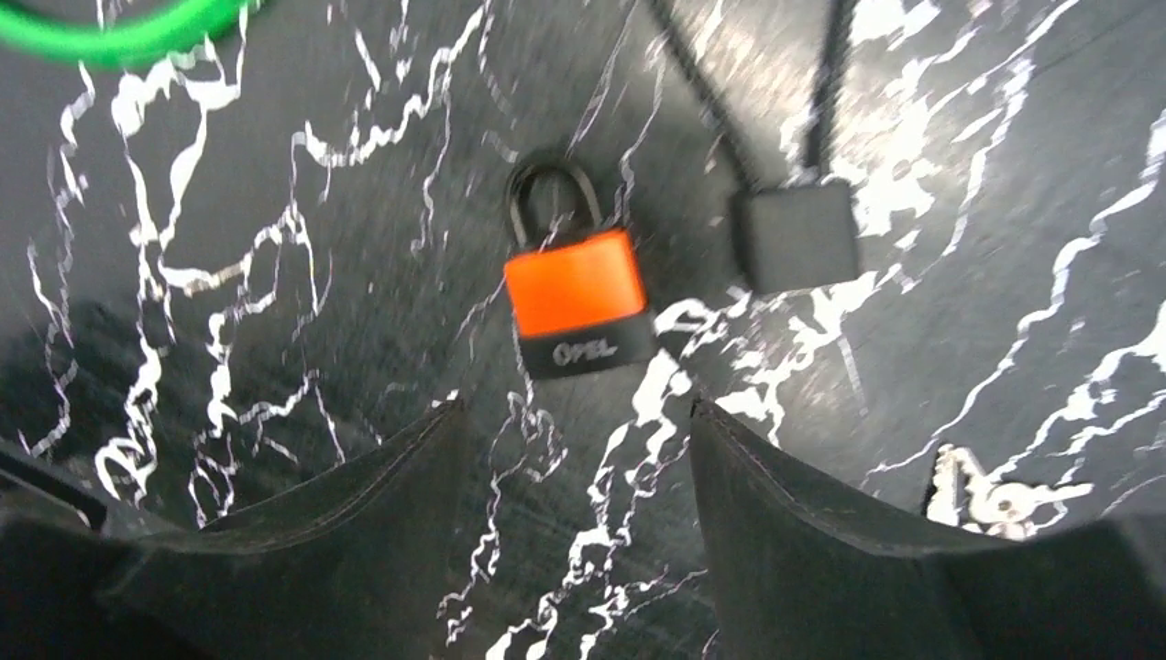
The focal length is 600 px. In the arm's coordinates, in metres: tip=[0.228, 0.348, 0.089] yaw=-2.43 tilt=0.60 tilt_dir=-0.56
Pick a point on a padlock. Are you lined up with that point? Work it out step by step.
Padlock: pixel (572, 275)
Where the gripper would land if lowered vertically: (586, 347)
Offset right in the image ≈ -0.004 m
Offset up in the image ≈ 0.023 m
Image right, in the arm's axes = (cos(yaw), sin(yaw)) = (cos(-2.43), sin(-2.43)) = (-0.757, -0.653)
Image up, in the arm's axes = (-sin(yaw), cos(yaw)) = (0.653, -0.757)
Move = offset right × image right + offset up × image up = -0.004 × (-0.757, -0.653) + 0.023 × (0.653, -0.757) = (0.018, -0.015) m
Goal = tip + move = (0.228, 0.348) + (0.018, -0.015) = (0.246, 0.333) m
Distance to move = √(0.018² + (-0.015)²) = 0.023 m
Lined up (within 0.02 m)? 0.023 ≥ 0.02, so no
